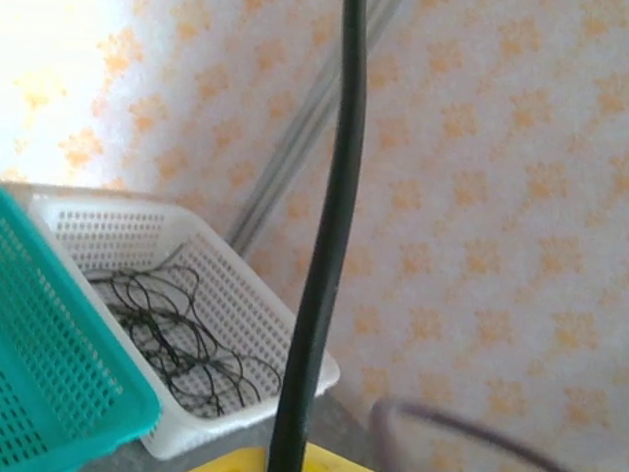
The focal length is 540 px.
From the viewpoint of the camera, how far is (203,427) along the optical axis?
44.7 centimetres

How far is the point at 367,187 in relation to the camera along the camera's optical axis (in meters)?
0.83

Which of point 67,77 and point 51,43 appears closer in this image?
point 51,43

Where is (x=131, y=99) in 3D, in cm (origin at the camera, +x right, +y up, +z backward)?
(-21.9, 16.3, -63.9)

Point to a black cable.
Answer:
(327, 269)

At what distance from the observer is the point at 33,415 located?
47.5cm

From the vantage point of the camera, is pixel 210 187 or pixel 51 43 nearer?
pixel 51 43

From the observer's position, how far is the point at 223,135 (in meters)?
0.78

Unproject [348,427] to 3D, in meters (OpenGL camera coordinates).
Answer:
(0.047, -0.267, -0.743)

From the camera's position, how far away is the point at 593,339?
66.4 cm

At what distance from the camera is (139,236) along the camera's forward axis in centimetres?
73.2

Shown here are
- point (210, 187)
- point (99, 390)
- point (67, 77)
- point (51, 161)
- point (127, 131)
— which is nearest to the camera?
point (99, 390)

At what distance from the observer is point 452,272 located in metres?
0.76

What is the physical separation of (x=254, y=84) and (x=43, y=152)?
30.3 centimetres

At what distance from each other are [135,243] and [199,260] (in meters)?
0.09

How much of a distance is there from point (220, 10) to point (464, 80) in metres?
0.34

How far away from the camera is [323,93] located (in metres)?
0.85

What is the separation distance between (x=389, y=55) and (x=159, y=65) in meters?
0.34
